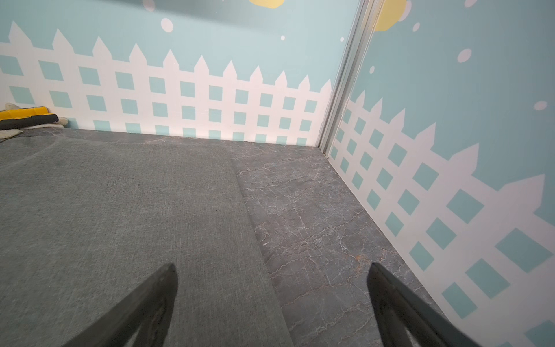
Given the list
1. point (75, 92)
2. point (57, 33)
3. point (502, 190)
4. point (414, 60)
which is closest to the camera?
point (502, 190)

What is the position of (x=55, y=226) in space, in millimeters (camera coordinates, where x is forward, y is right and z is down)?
(182, -204, 48)

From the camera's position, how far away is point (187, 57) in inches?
16.35

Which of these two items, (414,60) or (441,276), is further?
(414,60)

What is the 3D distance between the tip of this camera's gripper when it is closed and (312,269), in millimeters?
163

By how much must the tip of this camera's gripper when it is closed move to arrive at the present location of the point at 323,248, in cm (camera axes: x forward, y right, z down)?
(17.2, 6.8, 4.9)

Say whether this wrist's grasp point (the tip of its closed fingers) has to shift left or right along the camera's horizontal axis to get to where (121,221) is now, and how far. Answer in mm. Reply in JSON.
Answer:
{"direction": "left", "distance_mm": 160}

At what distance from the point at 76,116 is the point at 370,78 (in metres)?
0.637

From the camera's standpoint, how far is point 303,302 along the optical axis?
0.206 m

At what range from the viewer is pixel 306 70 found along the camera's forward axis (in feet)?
1.572

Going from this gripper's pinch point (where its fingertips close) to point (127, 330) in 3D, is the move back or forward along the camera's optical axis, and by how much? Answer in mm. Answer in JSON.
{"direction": "back", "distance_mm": 29}

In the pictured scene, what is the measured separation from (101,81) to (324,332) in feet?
1.839

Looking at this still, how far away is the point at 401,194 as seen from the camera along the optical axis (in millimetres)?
329

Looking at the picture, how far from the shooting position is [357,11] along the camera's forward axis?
1.380 feet

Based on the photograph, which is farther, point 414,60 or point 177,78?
point 177,78

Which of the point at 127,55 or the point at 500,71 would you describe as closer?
the point at 500,71

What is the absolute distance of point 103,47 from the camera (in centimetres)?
37.8

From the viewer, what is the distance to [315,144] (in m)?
0.590

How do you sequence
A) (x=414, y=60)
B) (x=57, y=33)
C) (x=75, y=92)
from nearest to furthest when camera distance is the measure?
1. (x=414, y=60)
2. (x=57, y=33)
3. (x=75, y=92)

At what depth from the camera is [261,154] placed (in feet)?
1.509

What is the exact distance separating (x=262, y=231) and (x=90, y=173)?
24.2cm

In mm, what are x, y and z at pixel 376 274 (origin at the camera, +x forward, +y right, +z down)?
(88, 47, 44)

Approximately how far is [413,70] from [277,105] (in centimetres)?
29.1

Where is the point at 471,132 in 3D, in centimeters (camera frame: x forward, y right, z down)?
(23.9, 24.4, -4.5)

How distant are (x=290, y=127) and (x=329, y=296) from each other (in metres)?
0.412

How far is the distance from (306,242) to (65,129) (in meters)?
0.511

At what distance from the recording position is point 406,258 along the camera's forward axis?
31.9cm
